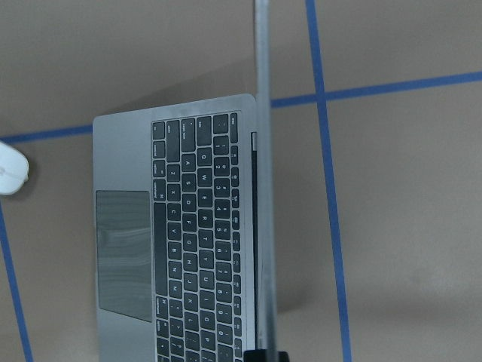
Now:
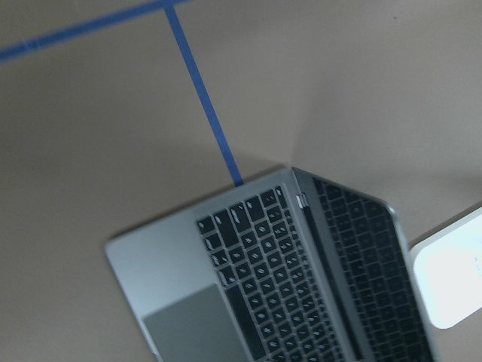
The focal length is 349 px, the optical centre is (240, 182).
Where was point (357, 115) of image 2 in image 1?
[479, 235]
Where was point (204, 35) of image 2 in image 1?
[347, 128]
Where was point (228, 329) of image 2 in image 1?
out of view
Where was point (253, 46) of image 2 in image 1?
[390, 146]
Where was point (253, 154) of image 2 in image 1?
[360, 243]
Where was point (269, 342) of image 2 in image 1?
out of view
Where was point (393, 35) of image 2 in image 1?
out of view
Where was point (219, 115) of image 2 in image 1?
[339, 201]
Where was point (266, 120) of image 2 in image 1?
[382, 216]
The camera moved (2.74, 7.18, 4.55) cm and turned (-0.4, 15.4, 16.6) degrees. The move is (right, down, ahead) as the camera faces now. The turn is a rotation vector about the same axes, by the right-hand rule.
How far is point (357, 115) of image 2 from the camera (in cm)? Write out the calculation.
In image 1: (479, 235)
Lens distortion: small
Without the rotation = (479, 235) rotated by (0.4, -15.4, -16.6) degrees = (365, 177)
Disparity in y = 177 - 115 = 62 px
Pixels from centre = 177 - 182 = -5 px
Depth = (focal length · move down - pixels from centre · move ahead) / disparity = (349 · 7.18 - (-5) · 4.55) / 62 = (2505.82 - (-22.75)) / 62 = 2528.57 / 62 = 40.8 cm
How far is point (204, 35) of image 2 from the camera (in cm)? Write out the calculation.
In image 1: (347, 128)
Lens distortion: small
Without the rotation = (347, 128) rotated by (0.4, -15.4, -16.6) degrees = (232, 114)
Disparity in y = 114 - 35 = 79 px
Pixels from centre = 114 - 182 = -68 px
Depth = (focal length · move down - pixels from centre · move ahead) / disparity = (349 · 7.18 - (-68) · 4.55) / 79 = (2505.82 - (-309.4)) / 79 = 2815.22 / 79 = 35.6 cm
